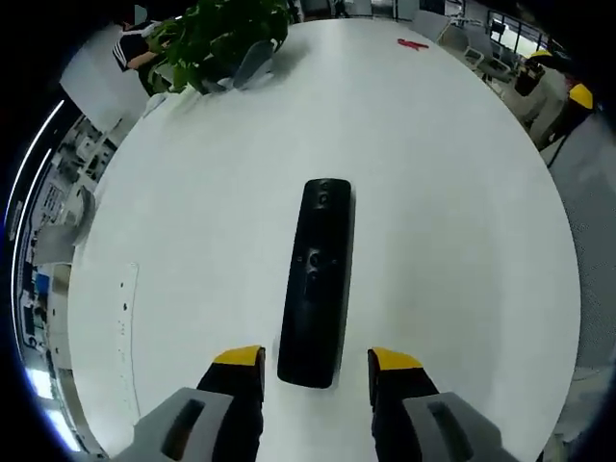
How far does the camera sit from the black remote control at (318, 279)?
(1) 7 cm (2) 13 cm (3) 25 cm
(2)
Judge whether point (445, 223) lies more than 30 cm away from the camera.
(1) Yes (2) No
(2)
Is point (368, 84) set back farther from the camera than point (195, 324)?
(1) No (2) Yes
(2)
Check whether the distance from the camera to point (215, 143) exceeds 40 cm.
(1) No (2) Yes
(1)
